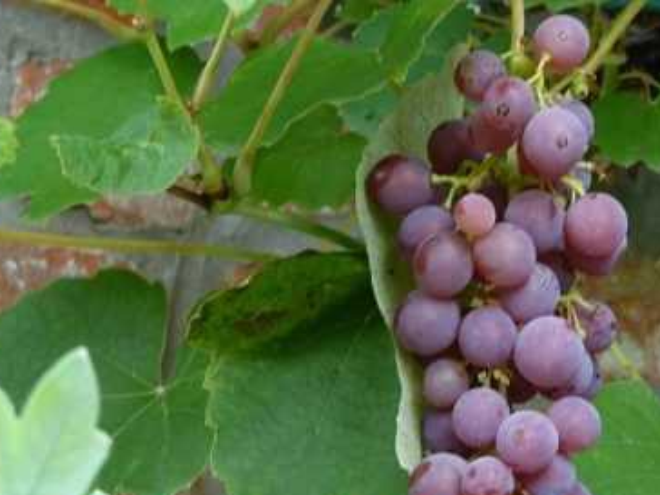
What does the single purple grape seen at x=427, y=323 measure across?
around 0.7 inches

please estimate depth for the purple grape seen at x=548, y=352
around 25.2 inches

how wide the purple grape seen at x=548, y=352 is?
around 0.7 inches

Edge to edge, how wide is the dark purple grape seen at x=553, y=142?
around 0.7 inches

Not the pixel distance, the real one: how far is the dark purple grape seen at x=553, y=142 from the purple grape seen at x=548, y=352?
around 2.2 inches

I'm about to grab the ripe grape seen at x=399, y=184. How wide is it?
around 0.7 inches

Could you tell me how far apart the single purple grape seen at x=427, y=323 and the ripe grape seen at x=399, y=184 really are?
around 1.8 inches

